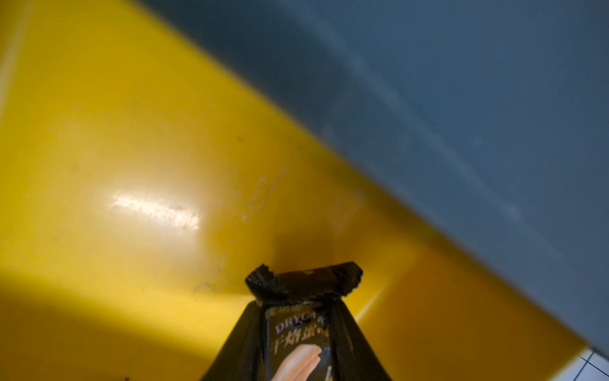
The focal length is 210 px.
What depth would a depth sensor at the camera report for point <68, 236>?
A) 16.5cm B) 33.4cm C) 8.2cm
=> C
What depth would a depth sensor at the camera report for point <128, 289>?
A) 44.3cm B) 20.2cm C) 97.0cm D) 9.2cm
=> D
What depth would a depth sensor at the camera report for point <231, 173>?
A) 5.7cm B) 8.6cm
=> B
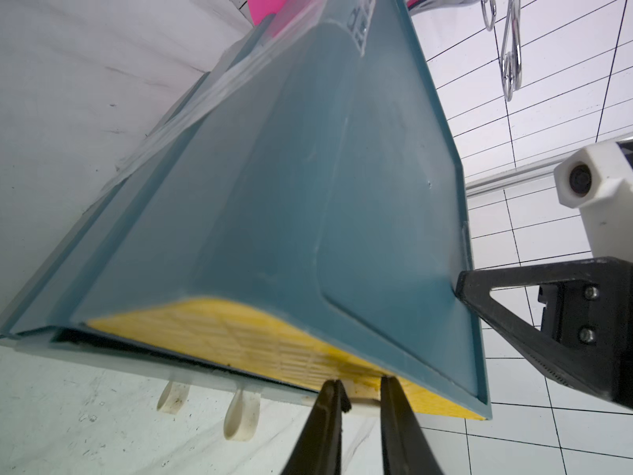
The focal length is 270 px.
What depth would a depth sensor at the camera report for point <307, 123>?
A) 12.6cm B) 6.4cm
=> B
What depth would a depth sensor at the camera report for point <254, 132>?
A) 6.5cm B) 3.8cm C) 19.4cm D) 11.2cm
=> A
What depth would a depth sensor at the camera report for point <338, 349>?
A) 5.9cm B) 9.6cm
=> A
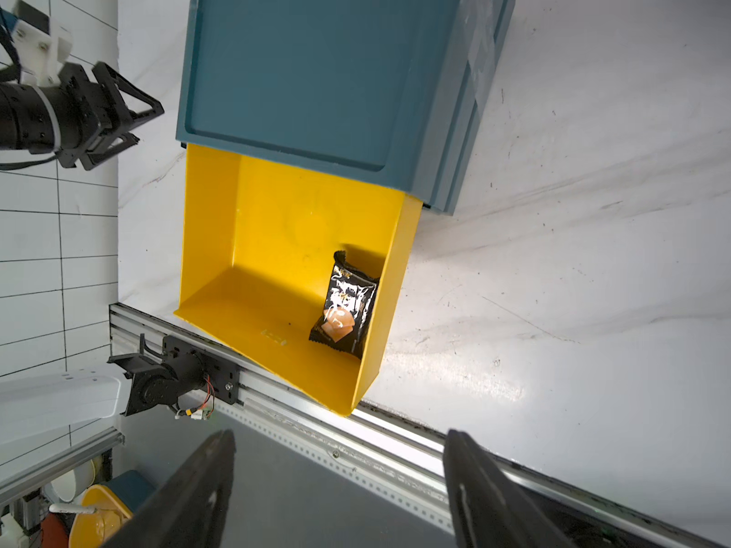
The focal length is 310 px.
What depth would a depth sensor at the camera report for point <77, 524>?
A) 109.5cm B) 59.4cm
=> B
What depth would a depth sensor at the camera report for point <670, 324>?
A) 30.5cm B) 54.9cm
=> A
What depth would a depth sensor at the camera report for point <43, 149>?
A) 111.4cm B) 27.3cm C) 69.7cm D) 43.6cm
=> B
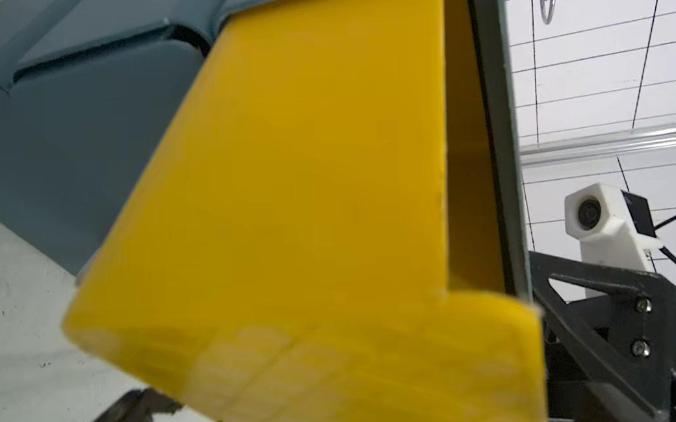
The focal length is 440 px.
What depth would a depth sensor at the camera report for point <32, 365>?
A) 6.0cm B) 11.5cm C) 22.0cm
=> C
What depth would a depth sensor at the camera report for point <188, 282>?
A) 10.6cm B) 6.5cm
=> B
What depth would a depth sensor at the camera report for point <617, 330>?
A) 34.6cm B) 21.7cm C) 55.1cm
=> B
